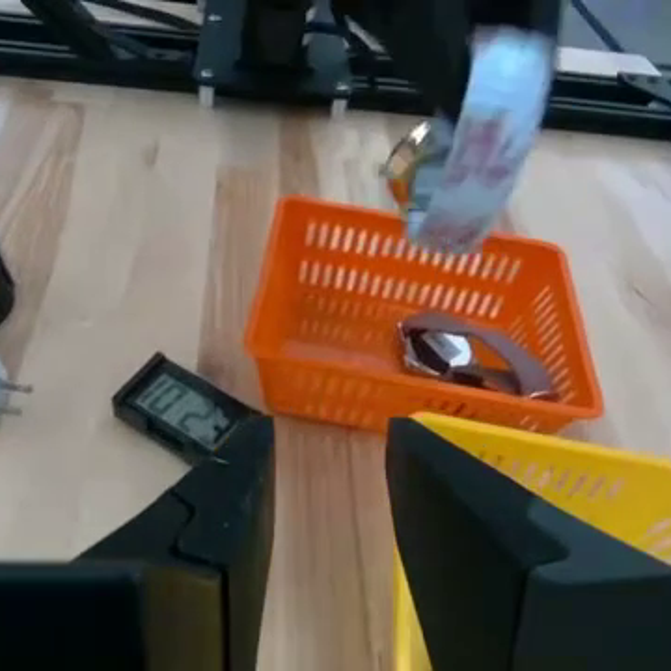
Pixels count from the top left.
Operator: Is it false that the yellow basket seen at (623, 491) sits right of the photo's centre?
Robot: no
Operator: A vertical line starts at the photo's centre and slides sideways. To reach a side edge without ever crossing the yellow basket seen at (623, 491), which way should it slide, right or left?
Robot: left
